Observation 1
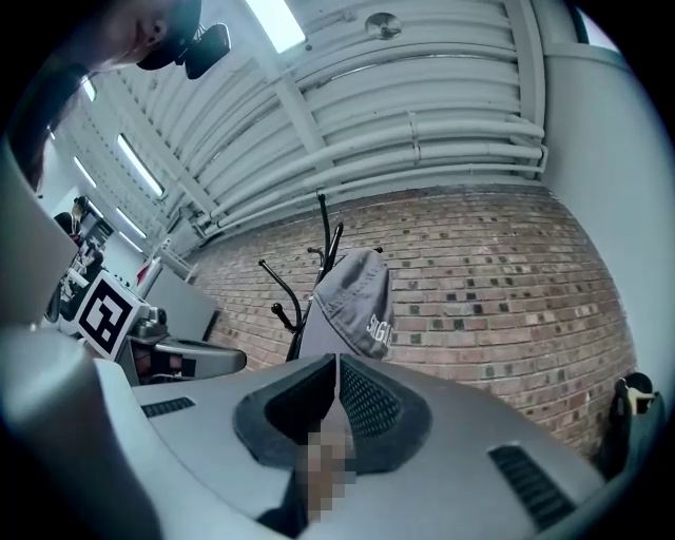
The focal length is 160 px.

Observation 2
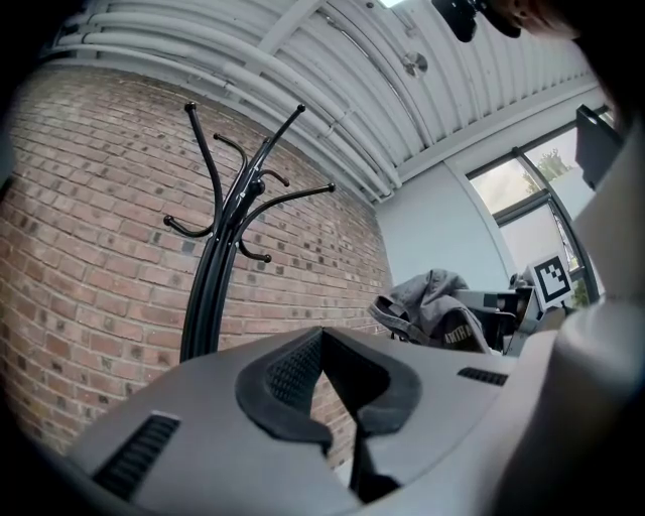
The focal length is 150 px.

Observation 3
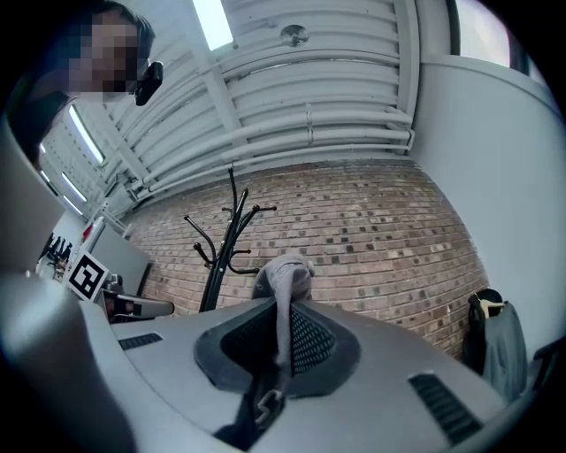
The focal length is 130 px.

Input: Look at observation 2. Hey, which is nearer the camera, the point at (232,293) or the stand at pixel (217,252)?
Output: The stand at pixel (217,252)
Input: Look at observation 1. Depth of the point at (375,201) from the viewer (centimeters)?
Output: 115.7 cm
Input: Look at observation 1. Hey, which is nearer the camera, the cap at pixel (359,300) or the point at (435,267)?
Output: The cap at pixel (359,300)
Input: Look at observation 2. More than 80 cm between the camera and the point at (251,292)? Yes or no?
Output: No
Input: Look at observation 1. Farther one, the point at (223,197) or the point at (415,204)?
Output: The point at (223,197)
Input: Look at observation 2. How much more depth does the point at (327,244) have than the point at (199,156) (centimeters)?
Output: 45.0 cm
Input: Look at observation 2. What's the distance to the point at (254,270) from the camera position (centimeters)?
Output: 56.6 cm
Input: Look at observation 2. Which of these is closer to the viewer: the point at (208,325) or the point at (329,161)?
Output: The point at (208,325)
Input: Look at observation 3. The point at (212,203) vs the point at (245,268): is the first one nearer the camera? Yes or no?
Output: No
